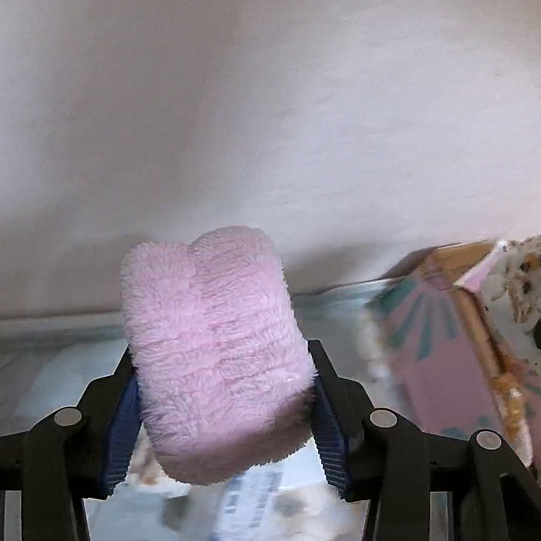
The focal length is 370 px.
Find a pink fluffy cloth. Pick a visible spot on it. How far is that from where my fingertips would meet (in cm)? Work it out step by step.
Where the fingertips would meet: at (223, 376), depth ≈ 13.1 cm
Pink fluffy cloth: at (220, 354), depth ≈ 10.2 cm
Ahead = object depth - fingertip depth = 10.2 - 13.1 = -2.9 cm
Right of the fingertips ≈ -0.1 cm
Down from the fingertips ≈ -1.4 cm
Total distance = √(ahead² + right² + down²) = √((-2.9)² + (-0.1)² + (-1.4)²) = 3.2 cm
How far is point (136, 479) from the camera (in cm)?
22.1
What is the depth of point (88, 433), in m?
0.076
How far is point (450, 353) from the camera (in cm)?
27.2
